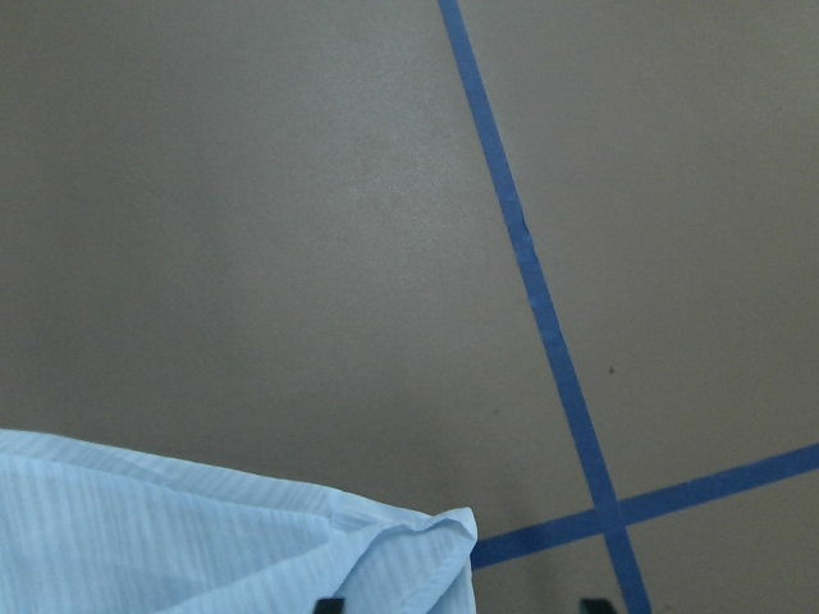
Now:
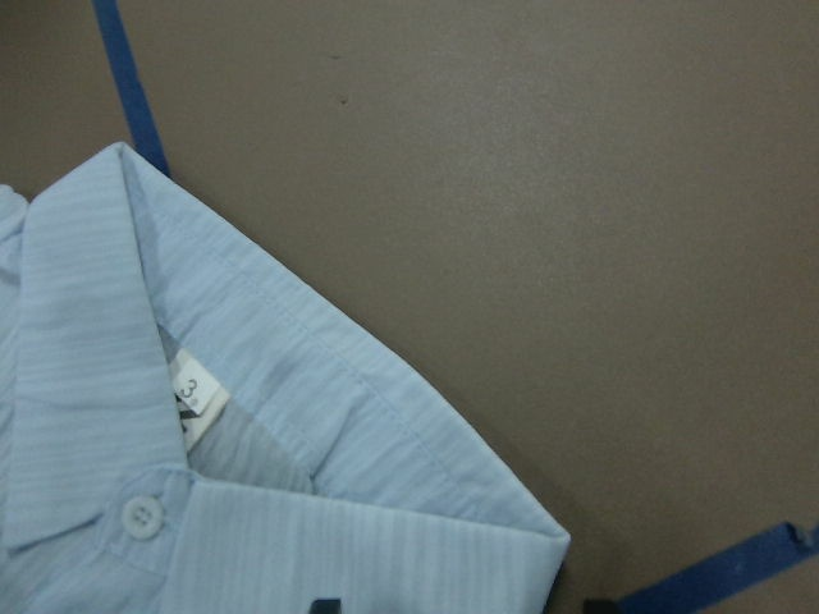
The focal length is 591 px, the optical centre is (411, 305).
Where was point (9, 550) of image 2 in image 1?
out of view
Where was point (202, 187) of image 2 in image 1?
out of view
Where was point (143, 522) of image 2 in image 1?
out of view
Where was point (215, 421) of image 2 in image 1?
out of view
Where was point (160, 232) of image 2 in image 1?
out of view
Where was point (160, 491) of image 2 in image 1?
out of view
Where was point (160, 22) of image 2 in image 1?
out of view
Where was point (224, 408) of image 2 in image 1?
out of view
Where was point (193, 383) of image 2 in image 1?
out of view
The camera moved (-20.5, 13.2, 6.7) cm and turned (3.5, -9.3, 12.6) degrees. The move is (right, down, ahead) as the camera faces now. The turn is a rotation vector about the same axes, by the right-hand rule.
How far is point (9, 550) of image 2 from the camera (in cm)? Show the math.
In image 1: out of view, so can't triangulate
Estimated depth: about 18.0 cm
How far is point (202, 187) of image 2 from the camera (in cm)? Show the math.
In image 1: out of view, so can't triangulate
Estimated depth: about 21.5 cm
